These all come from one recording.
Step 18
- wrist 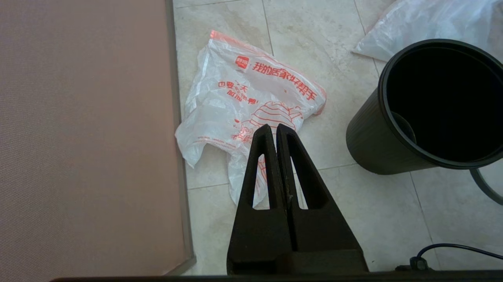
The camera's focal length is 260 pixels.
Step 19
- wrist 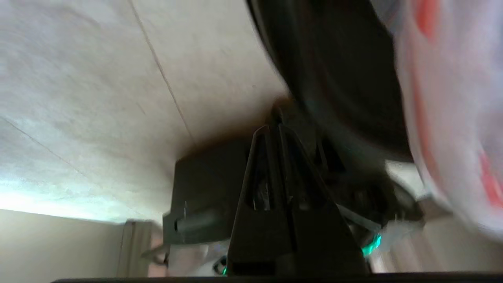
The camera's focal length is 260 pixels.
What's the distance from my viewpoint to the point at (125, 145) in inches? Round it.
22 in
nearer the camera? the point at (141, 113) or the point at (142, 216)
The point at (141, 113)
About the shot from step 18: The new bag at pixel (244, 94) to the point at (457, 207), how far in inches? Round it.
25 in
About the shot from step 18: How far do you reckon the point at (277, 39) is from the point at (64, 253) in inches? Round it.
29 in
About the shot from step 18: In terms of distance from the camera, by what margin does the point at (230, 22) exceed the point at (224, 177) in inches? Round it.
5 in
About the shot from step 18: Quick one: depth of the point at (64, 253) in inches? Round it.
11 in
